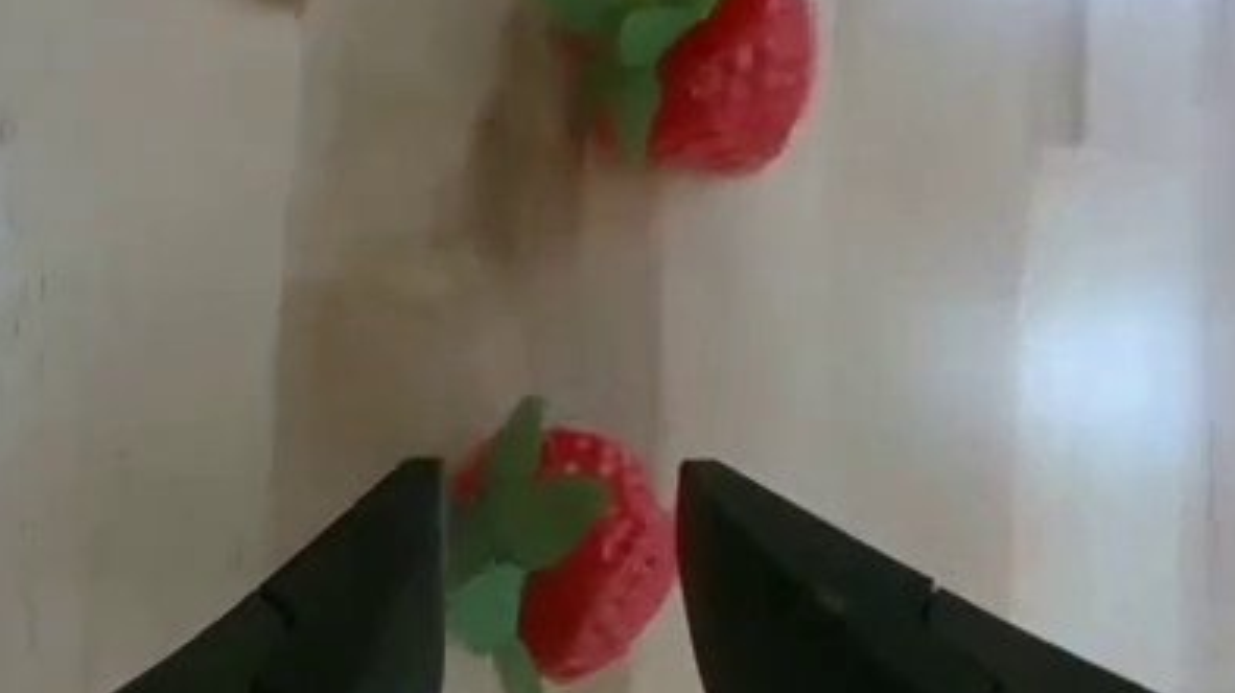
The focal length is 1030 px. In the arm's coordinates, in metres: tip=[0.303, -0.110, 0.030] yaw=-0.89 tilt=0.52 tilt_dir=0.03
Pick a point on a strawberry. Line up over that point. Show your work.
Strawberry: at (688, 14)
Going straight down, the gripper lands at: (511, 482)
Offset right in the picture ≈ 0.018 m
Offset up in the picture ≈ 0.059 m
Picture right, in the arm's axes = (cos(yaw), sin(yaw)) = (cos(-0.89), sin(-0.89)) = (0.629, -0.777)
Picture up, in the arm's axes = (-sin(yaw), cos(yaw)) = (0.777, 0.629)
Move = offset right × picture right + offset up × picture up = 0.018 × (0.629, -0.777) + 0.059 × (0.777, 0.629) = (0.057, 0.023) m
New position = tip + move = (0.303, -0.110) + (0.057, 0.023) = (0.360, -0.087) m
Length of the move = √(0.057² + 0.023²) = 0.061 m
Lined up to begin with (within 0.02 m)? 0.061 ≥ 0.02, so no
